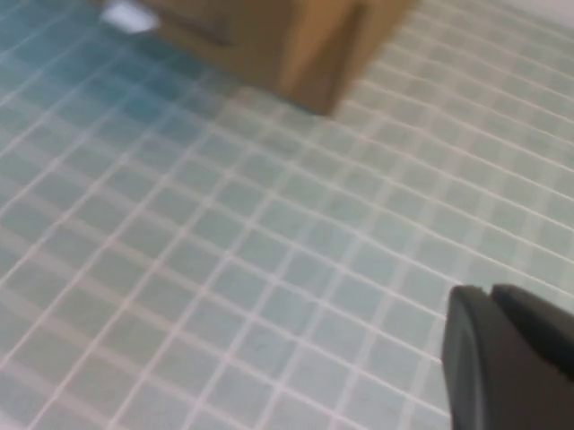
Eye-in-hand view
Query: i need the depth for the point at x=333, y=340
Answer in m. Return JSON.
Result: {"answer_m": 0.438}
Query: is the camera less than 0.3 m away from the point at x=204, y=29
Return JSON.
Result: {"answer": false}
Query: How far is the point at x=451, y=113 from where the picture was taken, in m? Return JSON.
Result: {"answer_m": 0.605}
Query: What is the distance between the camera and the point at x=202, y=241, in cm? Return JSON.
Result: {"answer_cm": 47.6}
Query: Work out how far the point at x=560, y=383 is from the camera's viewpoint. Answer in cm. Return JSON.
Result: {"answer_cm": 7.3}
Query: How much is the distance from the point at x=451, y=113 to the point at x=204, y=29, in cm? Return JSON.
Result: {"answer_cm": 32.3}
